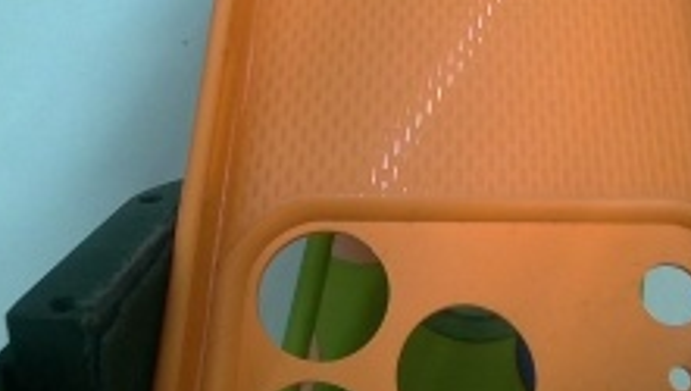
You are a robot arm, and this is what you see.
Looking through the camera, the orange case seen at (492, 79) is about 3.3 in away.
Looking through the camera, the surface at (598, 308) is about 2.8 in away.
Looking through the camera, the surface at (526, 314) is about 2.9 in away.
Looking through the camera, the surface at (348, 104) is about 3.3 in away.
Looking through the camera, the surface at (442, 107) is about 3.3 in away.
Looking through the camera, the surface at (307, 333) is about 5.8 in away.
